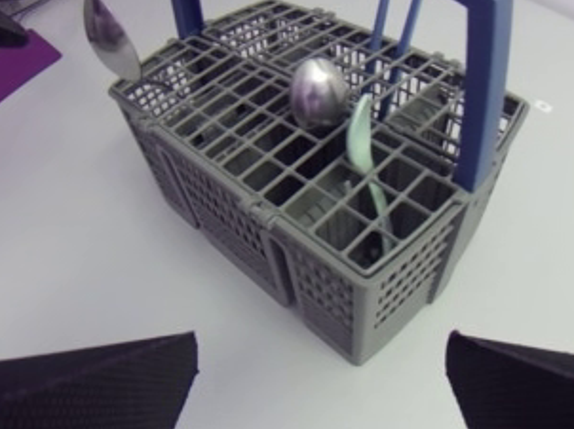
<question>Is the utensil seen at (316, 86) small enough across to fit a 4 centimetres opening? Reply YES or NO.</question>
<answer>YES</answer>
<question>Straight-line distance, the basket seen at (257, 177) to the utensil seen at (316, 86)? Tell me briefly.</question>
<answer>5.0 centimetres or so.</answer>
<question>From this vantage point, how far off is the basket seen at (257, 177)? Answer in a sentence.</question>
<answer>It's about 19.6 centimetres away.</answer>
